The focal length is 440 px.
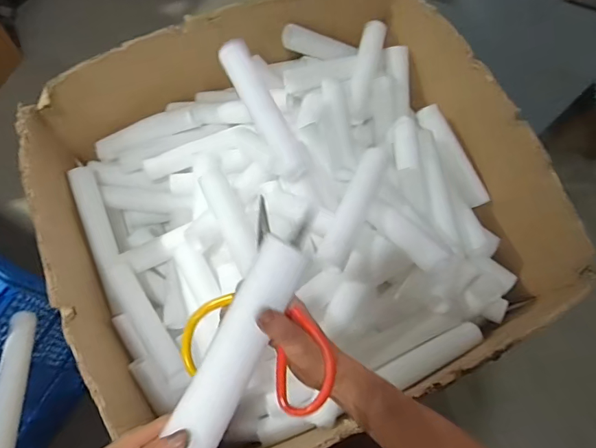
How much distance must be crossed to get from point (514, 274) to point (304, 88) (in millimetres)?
558

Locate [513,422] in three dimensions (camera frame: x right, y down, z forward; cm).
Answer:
(72.8, 67.1, 147.7)

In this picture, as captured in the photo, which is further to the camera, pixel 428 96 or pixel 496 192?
pixel 428 96

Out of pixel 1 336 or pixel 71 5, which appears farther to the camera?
pixel 71 5

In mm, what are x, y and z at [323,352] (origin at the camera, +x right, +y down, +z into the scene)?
(23, 117, 394)

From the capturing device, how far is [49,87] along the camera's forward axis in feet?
2.34

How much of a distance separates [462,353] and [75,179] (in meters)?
0.77

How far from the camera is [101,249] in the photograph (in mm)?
806

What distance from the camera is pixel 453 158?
849 mm

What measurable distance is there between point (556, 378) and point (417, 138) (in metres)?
1.27

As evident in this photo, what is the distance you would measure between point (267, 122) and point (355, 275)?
10.54 inches

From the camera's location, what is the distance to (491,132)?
0.80m

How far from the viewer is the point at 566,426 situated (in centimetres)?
146.6

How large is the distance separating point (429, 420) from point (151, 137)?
710mm

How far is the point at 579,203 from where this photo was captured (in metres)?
1.60

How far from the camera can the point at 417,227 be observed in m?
0.68

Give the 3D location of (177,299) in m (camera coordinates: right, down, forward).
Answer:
(-0.213, 0.134, 0.760)

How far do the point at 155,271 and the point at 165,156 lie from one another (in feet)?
0.72

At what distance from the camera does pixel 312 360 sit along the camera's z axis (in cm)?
38.9

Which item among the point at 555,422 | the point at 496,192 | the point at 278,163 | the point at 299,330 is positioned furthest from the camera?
the point at 555,422

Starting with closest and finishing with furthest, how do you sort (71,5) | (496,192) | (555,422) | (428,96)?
1. (496,192)
2. (428,96)
3. (555,422)
4. (71,5)

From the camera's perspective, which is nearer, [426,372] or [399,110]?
[426,372]

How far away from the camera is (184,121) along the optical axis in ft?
2.82
